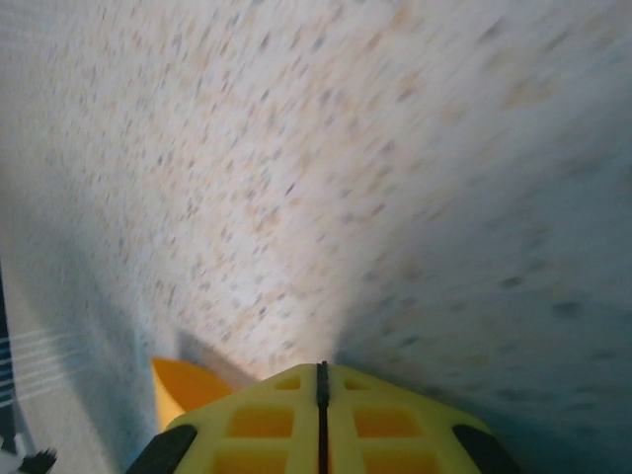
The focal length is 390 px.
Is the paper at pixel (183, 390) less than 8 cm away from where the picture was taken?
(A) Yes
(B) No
B
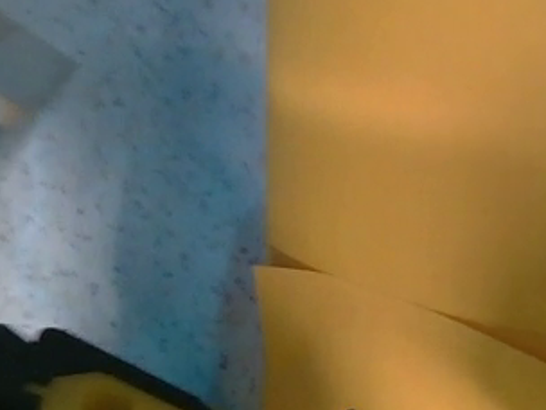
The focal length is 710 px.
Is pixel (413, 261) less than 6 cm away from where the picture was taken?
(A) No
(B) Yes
A
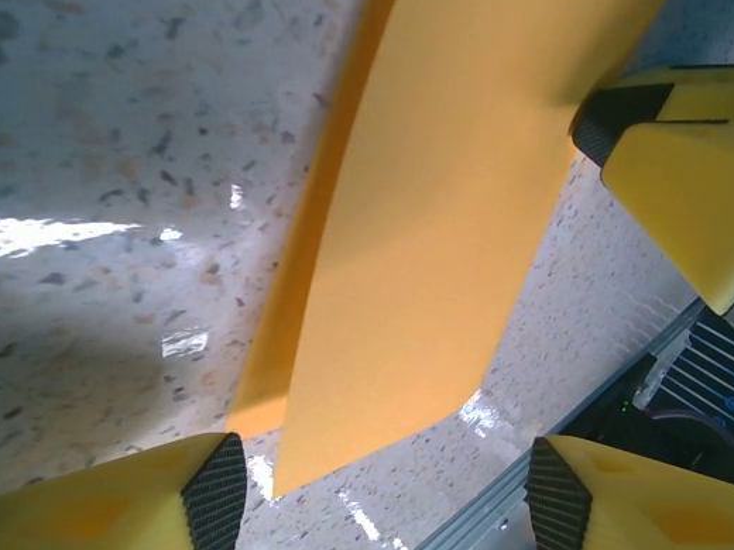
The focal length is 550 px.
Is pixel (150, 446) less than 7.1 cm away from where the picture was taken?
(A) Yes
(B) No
B
